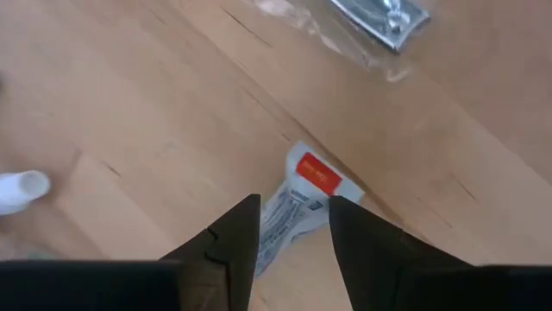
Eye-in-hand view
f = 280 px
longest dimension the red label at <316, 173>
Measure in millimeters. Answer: Around 18 mm long.
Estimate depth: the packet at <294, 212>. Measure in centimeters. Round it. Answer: Estimated at 11 cm.
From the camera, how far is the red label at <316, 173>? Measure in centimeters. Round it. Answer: Roughly 11 cm.
